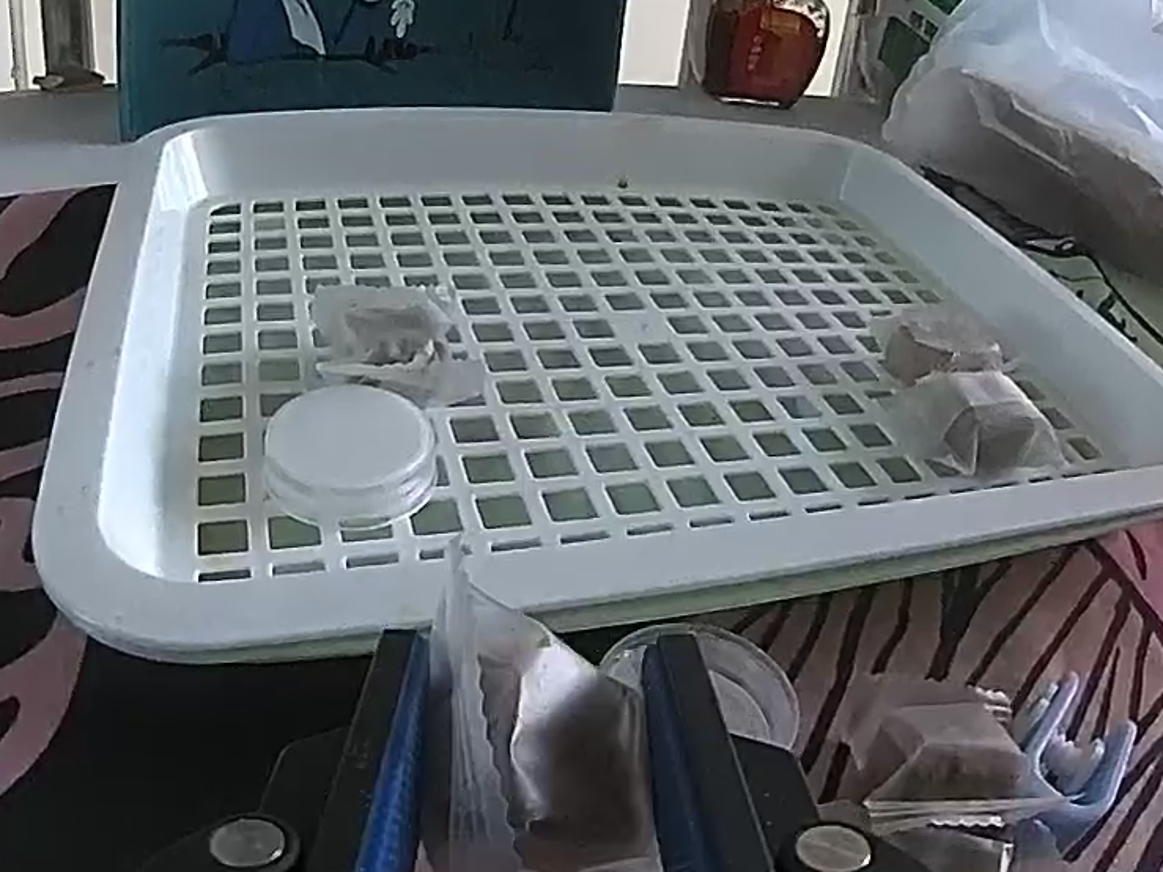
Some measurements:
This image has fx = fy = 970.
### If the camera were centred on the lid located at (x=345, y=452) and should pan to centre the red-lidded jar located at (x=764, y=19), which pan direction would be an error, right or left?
Left

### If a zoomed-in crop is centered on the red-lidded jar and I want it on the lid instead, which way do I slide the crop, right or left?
Left

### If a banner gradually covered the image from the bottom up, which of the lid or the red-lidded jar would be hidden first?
The lid

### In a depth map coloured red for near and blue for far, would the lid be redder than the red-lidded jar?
Yes

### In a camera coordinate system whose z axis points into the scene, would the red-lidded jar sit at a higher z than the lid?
Yes

